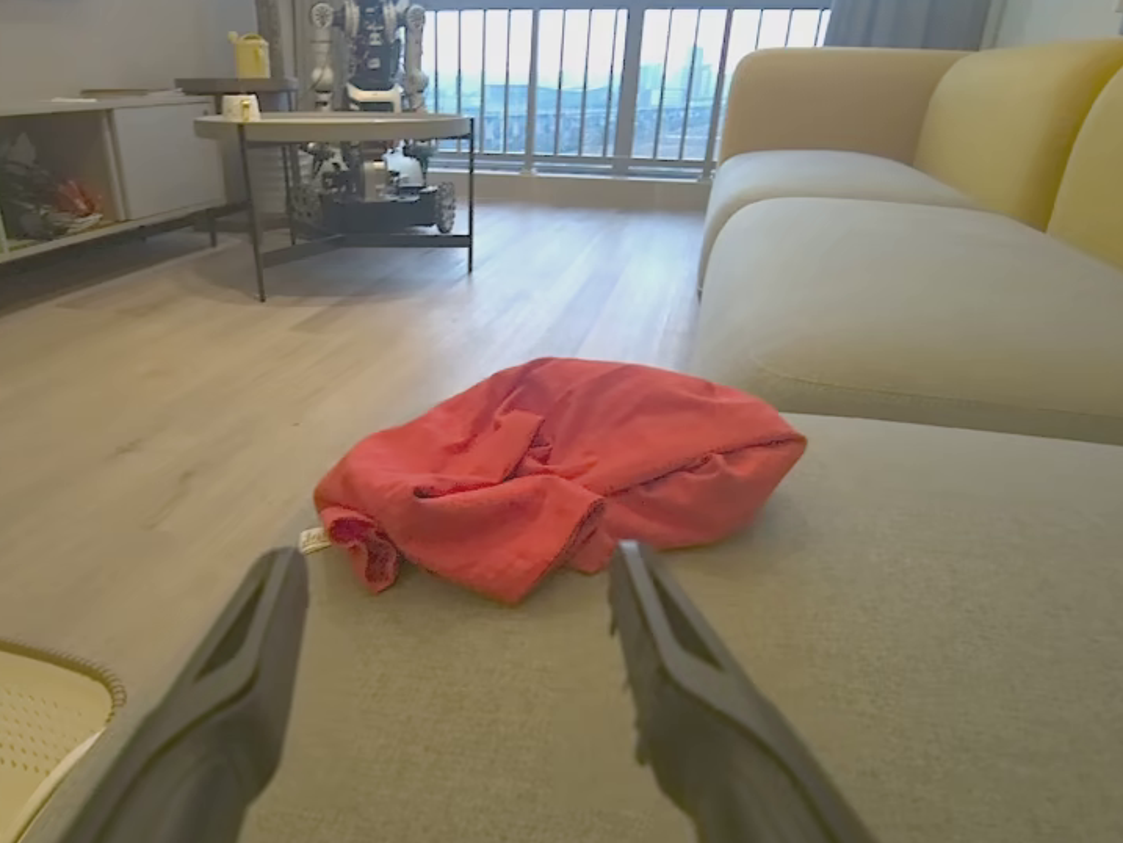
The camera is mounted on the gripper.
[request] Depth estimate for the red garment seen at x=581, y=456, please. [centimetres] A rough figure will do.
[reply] ~38 centimetres
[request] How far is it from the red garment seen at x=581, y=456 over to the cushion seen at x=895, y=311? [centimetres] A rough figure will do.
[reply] ~57 centimetres
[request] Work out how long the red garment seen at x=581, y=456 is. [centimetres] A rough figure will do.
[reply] ~22 centimetres
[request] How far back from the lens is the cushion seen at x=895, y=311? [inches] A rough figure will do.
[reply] ~30 inches
